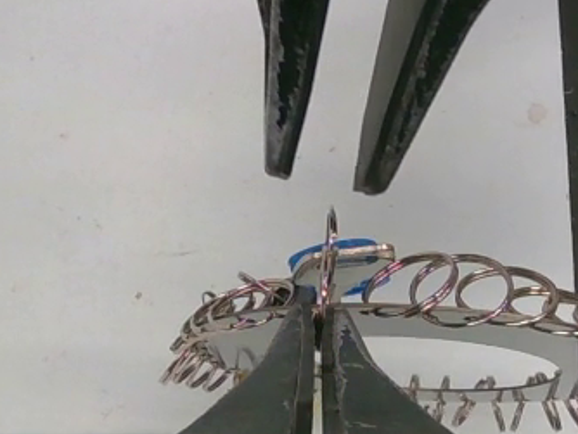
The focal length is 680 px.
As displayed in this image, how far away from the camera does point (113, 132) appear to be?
1.514 ft

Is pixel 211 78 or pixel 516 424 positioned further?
pixel 211 78

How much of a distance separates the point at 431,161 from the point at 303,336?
0.29 metres

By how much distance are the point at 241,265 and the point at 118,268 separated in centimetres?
8.0

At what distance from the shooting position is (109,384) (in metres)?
0.39

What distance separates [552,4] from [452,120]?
100 millimetres

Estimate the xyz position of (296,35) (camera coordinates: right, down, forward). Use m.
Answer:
(0.001, -0.031, 0.116)

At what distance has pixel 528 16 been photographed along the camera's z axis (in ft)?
1.36

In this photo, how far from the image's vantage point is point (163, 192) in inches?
17.03

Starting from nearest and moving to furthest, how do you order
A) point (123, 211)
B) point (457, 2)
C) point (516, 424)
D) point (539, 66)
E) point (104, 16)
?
point (457, 2)
point (516, 424)
point (539, 66)
point (123, 211)
point (104, 16)

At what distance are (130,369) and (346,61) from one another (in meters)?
0.23

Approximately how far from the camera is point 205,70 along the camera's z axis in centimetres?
46.1

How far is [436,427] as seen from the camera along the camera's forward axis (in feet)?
0.27

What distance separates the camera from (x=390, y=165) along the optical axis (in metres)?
0.13

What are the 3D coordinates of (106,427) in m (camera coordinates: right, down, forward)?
(-0.103, 0.119, 0.383)

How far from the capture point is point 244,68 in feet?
1.49

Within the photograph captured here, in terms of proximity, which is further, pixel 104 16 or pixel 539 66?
pixel 104 16

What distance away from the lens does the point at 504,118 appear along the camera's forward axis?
1.284ft

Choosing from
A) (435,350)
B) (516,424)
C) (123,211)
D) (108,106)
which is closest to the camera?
(516,424)

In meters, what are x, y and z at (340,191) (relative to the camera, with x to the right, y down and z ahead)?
(0.031, -0.015, 0.401)

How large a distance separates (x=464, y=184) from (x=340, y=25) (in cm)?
14.1

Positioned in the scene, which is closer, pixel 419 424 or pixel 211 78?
pixel 419 424

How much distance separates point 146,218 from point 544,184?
0.24 m
